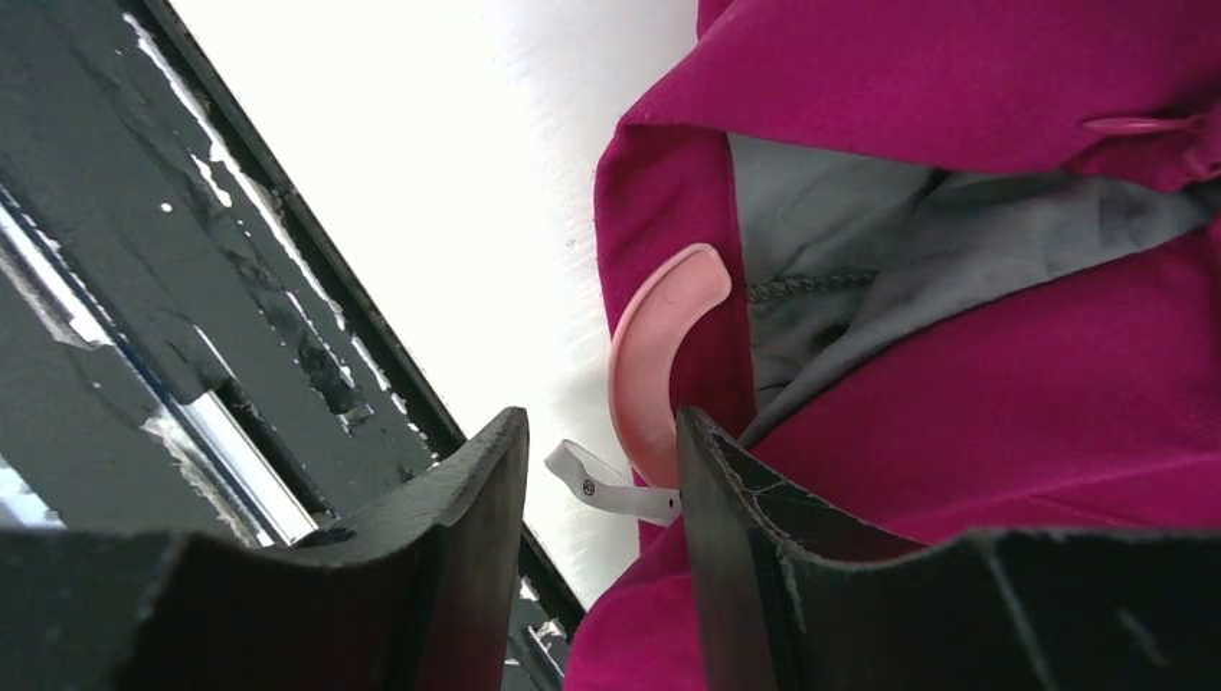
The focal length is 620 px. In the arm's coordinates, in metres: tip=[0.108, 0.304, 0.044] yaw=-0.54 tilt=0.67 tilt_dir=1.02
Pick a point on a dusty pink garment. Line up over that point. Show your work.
Dusty pink garment: pixel (1031, 418)
Where the gripper would land: (601, 402)
Gap right in the image: about 0.084 m
Gap up in the image: about 0.010 m (measured parallel to the ground, though from here the point appears below the landing spot)
Image right, in the arm's axes = (cos(yaw), sin(yaw)) = (cos(-0.54), sin(-0.54)) = (0.858, -0.514)
Image up, in the arm's axes = (-sin(yaw), cos(yaw)) = (0.514, 0.858)
Move = gap right * image right + gap up * image up = 0.084 * (0.858, -0.514) + 0.010 * (0.514, 0.858) = (0.077, -0.035) m
New position = tip + move = (0.108, 0.304) + (0.077, -0.035) = (0.185, 0.269) m
Distance to move = sqrt(0.077^2 + (-0.035)^2) = 0.085 m
Already lined up (within 0.02 m)? 0.085 >= 0.02, so no
